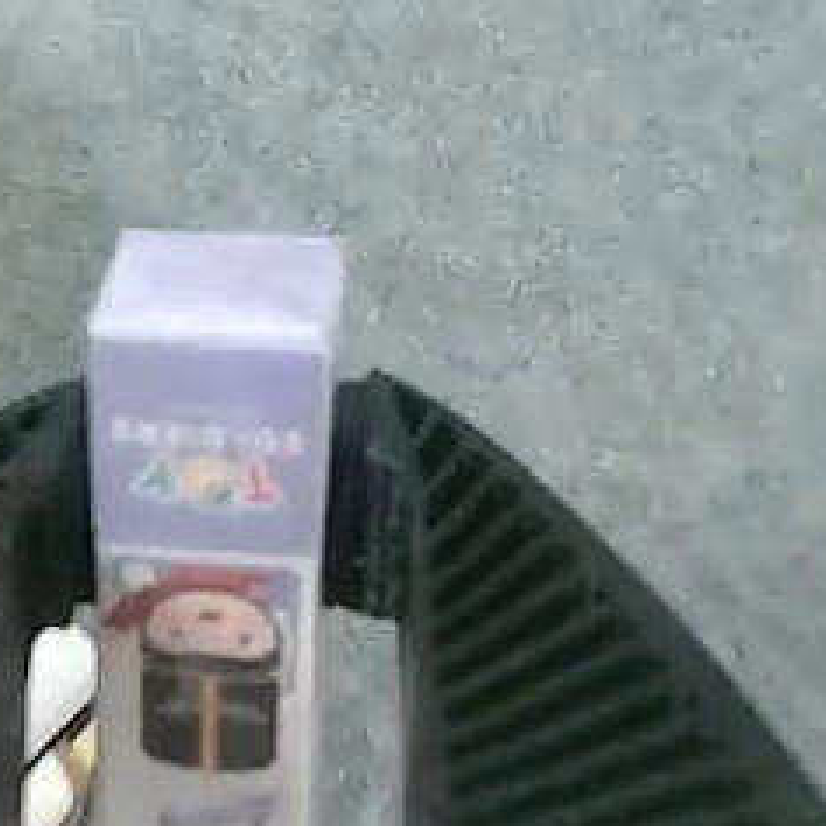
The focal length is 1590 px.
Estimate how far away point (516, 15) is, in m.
0.32
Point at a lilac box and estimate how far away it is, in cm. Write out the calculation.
Location: (211, 327)
Edge pixels: (100, 606), (314, 618)
Span in the image = √((314 − 100)² + (618 − 606)²) = 214 px
Real span ≈ 1.7 cm
Depth = focal length × real span / span in the image = 1590 × 1.7 / 214 = 12.6 cm
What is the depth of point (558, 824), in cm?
8.7
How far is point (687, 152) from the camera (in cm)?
32.1
